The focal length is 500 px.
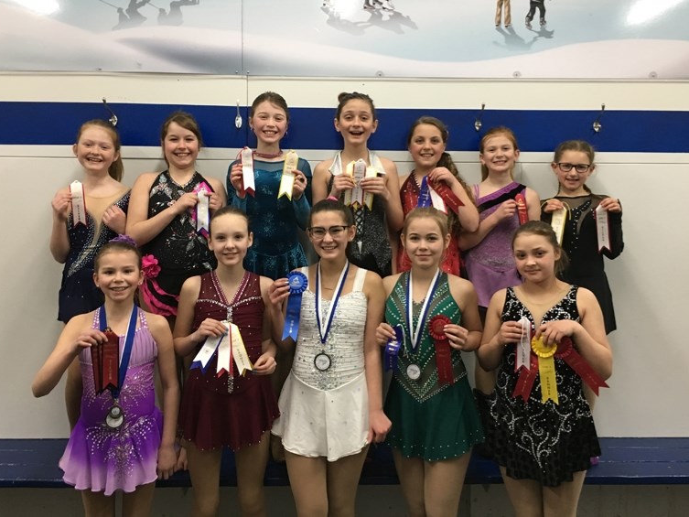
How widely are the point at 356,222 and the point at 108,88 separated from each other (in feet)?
5.29

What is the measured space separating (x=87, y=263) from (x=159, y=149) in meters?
0.78

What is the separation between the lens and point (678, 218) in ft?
9.52

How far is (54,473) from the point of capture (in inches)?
95.4

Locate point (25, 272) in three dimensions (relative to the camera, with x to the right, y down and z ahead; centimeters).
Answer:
(-181, 8, 285)

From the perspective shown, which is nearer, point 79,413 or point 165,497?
point 79,413

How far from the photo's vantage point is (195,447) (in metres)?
1.97

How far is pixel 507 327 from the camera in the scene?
1874 mm

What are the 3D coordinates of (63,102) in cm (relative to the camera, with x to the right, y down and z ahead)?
(-156, -86, 279)

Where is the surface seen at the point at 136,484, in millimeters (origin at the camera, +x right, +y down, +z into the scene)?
(-769, 836, 1859)

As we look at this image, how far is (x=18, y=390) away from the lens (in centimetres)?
284

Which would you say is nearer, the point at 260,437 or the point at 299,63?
the point at 260,437

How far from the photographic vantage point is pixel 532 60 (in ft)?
9.29

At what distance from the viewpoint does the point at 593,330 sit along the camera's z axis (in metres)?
1.90

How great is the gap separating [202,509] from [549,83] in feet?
9.07

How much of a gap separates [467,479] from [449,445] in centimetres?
57

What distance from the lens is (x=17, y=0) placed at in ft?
9.14

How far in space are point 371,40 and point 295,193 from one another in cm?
109

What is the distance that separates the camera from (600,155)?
9.44ft

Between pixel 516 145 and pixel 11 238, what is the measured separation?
284 cm
